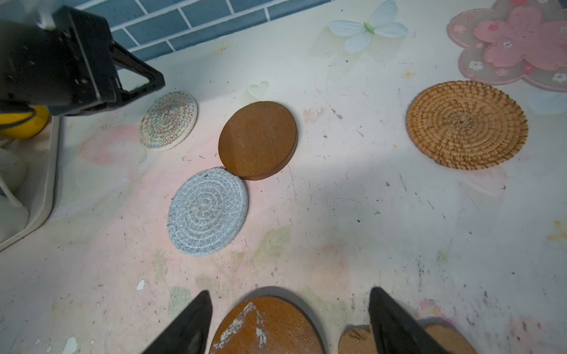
Operator: What is the depth value of the scratched brown disc at <266, 327> (inches)? Leave out the unit.
Robot: 7.3
Operator: The point at <248, 271> or the plain brown disc at <257, 139>, which one's closer?
Robot: point at <248, 271>
Operator: Camera-to-light blue woven at <208, 211> range (inches)? Leave out the unit.
Robot: 9.8
Operator: Which is closer: the point at <315, 18>, the paw-shaped coaster at <356, 340>?
Robot: paw-shaped coaster at <356, 340>
Operator: Is the point at <212, 34> farther from the camera than the point at <427, 264>, or is it the other way around?
Robot: point at <212, 34>
Operator: The point at <102, 182>: how much farther than the point at <518, 188> (inches)? Leave out the unit.
Robot: 5.1
